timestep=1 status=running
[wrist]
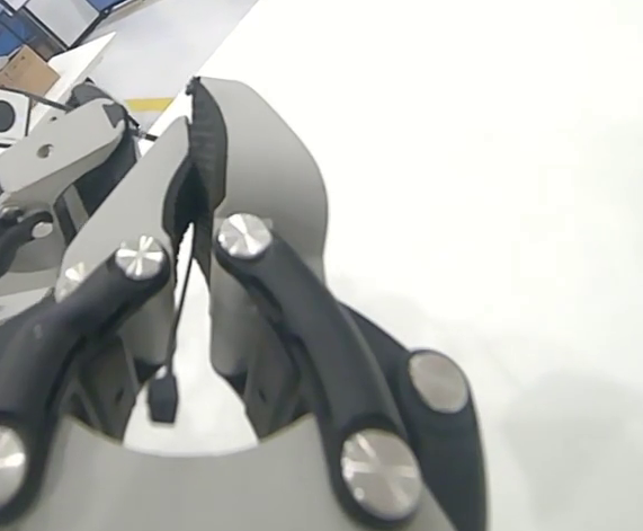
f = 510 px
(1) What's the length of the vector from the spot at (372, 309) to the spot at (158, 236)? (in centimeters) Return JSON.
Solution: {"answer_cm": 20.7}
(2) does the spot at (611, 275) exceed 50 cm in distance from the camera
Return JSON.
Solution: {"answer": false}
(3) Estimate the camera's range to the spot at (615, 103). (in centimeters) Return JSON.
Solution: {"answer_cm": 26.5}
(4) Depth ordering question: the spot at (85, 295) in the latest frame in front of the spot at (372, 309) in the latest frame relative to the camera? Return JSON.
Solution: {"answer": true}
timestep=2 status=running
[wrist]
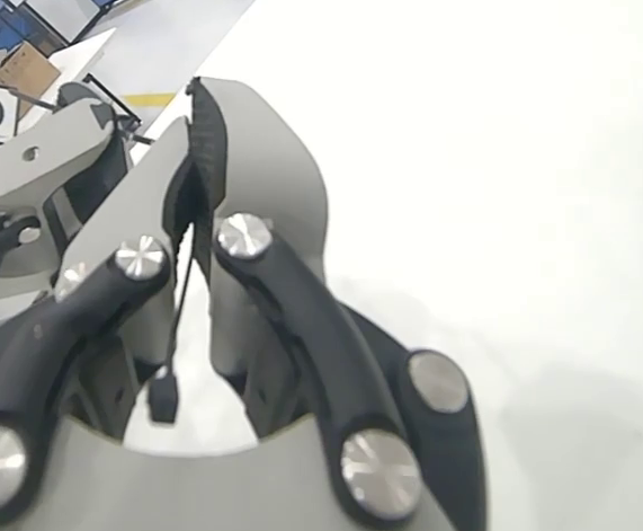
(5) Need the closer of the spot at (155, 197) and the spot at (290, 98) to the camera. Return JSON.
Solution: {"answer": "spot at (155, 197)"}
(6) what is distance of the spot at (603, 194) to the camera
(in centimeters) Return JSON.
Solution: {"answer_cm": 24.6}
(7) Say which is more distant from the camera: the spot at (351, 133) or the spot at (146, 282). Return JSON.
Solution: {"answer": "spot at (351, 133)"}
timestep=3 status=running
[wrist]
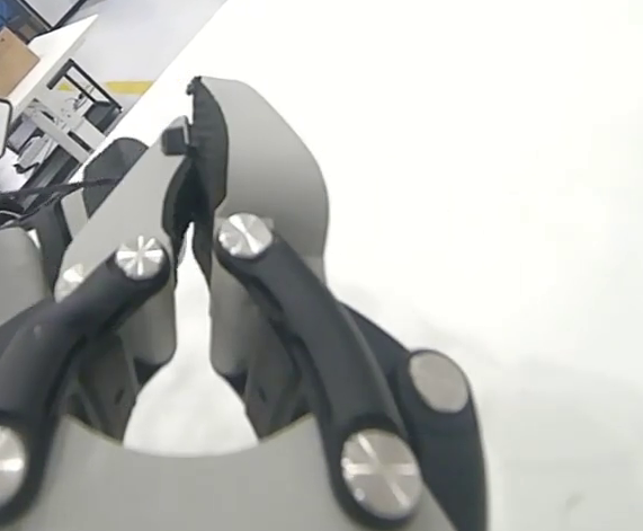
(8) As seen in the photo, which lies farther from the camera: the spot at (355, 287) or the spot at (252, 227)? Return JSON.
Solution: {"answer": "spot at (355, 287)"}
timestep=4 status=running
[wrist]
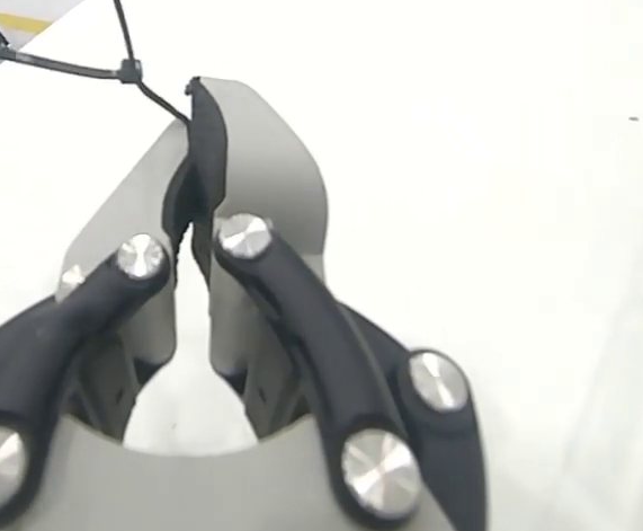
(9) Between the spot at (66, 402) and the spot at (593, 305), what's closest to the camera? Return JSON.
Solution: {"answer": "spot at (66, 402)"}
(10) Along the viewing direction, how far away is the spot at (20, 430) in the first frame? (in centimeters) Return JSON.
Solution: {"answer_cm": 6.5}
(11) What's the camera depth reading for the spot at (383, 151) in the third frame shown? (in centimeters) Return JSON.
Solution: {"answer_cm": 32.8}
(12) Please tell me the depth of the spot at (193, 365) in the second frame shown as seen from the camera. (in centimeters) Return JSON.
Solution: {"answer_cm": 34.1}
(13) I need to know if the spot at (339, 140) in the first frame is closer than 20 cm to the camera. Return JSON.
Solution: {"answer": false}
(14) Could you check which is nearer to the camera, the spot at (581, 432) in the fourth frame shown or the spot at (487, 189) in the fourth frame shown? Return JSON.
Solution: {"answer": "spot at (581, 432) in the fourth frame shown"}
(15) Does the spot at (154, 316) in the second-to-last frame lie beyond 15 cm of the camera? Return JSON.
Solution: {"answer": false}
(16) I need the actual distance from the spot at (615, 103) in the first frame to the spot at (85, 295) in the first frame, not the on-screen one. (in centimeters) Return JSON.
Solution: {"answer_cm": 27.4}
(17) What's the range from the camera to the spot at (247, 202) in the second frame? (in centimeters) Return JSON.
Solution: {"answer_cm": 9.9}
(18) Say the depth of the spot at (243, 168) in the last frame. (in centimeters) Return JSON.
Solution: {"answer_cm": 9.7}
